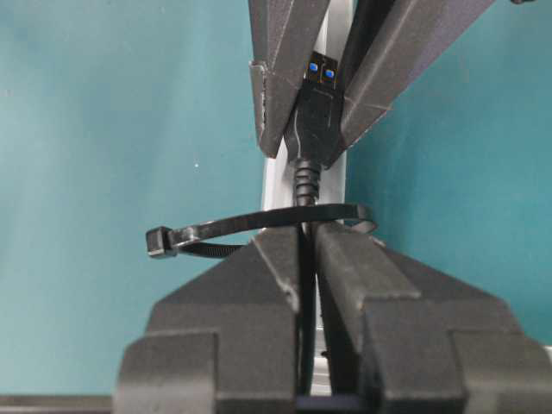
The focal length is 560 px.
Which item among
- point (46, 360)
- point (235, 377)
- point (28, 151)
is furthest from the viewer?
point (28, 151)

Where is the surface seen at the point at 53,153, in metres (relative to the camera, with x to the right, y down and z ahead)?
(-0.090, -0.025, 0.230)

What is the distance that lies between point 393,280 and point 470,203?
16.0 centimetres

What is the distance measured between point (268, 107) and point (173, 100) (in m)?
0.095

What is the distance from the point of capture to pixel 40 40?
0.244 m

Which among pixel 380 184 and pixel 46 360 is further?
pixel 380 184

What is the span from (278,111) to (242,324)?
102mm

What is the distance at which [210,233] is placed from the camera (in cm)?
14.6

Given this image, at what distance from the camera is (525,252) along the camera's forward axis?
23.2 cm

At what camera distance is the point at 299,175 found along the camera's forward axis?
16.0cm

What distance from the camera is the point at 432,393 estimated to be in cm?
6.5

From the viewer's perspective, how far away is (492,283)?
0.228 meters

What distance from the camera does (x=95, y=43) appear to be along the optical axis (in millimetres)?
245

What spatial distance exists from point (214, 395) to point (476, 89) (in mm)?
224

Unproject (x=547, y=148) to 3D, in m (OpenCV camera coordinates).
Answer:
(0.120, -0.029, 0.246)

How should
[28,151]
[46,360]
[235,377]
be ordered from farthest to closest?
[28,151]
[46,360]
[235,377]

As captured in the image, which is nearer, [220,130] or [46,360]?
[46,360]

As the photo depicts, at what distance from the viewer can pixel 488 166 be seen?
0.792 feet

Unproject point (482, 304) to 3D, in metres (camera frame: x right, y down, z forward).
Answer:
(0.030, 0.013, 0.079)

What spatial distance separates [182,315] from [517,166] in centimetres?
20.7

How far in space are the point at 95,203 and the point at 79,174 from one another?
0.047 ft

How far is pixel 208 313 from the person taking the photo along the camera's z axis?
7.7 cm
